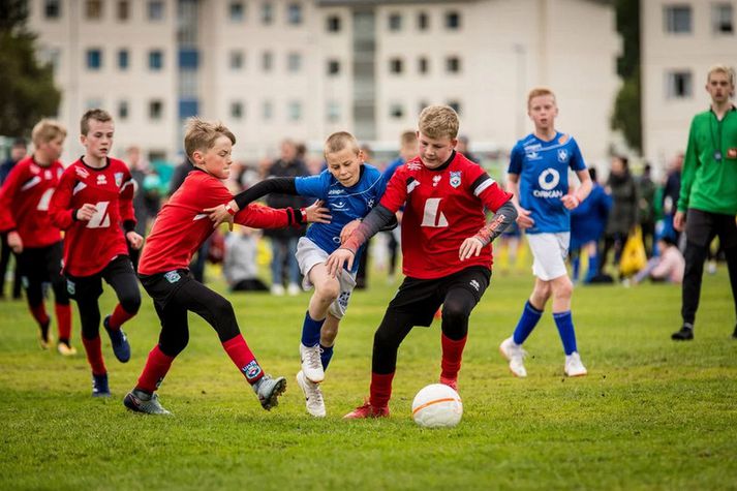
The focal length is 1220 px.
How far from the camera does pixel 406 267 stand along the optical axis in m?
8.59

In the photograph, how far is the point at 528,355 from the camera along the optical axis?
12.3 m

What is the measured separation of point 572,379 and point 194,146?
3928mm

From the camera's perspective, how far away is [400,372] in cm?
1145

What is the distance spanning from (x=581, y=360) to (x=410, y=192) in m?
4.03

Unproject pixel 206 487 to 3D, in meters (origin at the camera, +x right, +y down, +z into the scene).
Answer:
(-0.83, 1.23, 6.20)

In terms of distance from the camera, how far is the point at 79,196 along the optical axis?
9961 millimetres

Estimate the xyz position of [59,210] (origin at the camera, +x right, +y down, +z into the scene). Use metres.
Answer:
(-2.47, -0.28, 9.73)

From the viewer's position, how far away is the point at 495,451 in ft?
22.7

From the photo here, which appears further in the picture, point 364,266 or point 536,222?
point 364,266

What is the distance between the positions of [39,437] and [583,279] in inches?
735

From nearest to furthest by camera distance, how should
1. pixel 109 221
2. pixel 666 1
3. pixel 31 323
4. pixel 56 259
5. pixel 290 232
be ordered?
pixel 109 221 < pixel 56 259 < pixel 31 323 < pixel 290 232 < pixel 666 1

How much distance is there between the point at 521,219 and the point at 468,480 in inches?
190

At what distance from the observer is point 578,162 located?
11.0m

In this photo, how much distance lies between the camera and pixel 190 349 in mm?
13680

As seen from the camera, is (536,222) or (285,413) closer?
(285,413)

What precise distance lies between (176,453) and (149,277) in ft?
5.70

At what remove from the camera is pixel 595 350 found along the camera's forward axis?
492 inches

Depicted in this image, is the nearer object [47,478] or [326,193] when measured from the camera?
[47,478]

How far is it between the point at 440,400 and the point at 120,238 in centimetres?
361

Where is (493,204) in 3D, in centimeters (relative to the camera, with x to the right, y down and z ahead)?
(86, -28, 838)

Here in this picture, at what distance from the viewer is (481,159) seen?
6106 centimetres

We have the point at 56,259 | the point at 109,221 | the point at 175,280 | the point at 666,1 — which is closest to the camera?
the point at 175,280
